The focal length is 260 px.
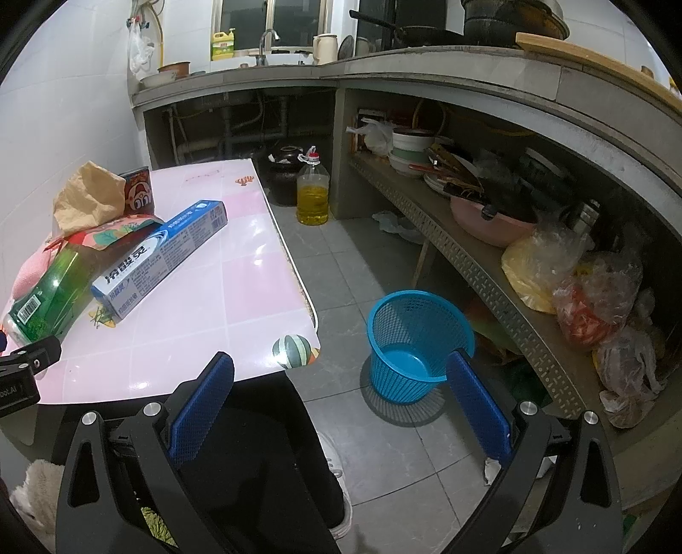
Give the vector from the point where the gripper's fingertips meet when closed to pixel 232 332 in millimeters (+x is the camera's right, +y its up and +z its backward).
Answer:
(-92, -7, -82)

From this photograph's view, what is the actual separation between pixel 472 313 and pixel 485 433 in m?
0.723

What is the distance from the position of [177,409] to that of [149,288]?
24.2cm

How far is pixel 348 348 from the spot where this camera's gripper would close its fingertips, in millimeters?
656

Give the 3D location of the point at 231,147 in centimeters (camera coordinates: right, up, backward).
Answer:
(-66.3, 82.9, -136.9)

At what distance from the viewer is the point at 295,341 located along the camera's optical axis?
0.690 ft

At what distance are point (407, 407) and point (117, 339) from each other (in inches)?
26.02

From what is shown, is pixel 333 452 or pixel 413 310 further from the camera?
pixel 413 310

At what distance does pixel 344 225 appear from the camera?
1.283 metres

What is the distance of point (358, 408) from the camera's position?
627 mm

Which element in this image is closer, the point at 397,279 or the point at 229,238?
the point at 229,238

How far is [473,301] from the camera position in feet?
2.396

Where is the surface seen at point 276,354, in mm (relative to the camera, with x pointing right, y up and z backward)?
(-49, -58, -199)

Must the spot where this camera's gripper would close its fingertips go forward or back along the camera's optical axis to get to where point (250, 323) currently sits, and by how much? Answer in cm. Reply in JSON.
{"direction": "forward", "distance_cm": 9.0}

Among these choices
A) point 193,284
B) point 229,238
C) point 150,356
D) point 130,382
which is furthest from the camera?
point 229,238

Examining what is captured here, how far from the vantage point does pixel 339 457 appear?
501 millimetres

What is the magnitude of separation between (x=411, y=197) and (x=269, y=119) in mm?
1118

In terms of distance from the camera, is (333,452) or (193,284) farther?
(333,452)

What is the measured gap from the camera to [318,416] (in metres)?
0.604

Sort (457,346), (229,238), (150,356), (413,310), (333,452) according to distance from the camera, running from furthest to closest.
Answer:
(413,310) > (457,346) > (333,452) > (229,238) > (150,356)

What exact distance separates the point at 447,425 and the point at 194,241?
2.321ft

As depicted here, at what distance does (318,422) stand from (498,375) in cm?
56.3

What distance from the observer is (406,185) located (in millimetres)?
787

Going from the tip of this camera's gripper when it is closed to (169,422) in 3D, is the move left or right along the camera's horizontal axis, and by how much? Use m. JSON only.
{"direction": "left", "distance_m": 0.052}

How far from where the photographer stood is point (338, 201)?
124.6cm

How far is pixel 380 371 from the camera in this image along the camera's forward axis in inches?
22.41

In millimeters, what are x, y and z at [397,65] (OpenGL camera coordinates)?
(139, 507, -448)
